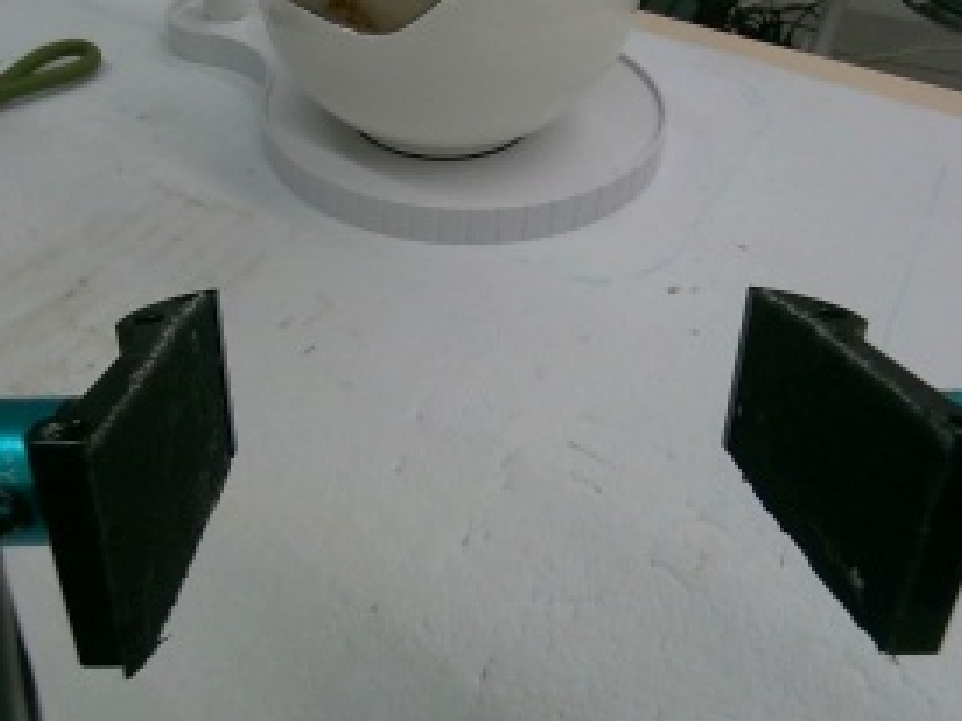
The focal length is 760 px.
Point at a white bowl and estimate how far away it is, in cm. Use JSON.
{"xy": [449, 85], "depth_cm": 23.8}
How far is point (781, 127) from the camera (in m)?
0.33
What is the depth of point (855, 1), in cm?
203.4
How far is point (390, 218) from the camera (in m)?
0.27
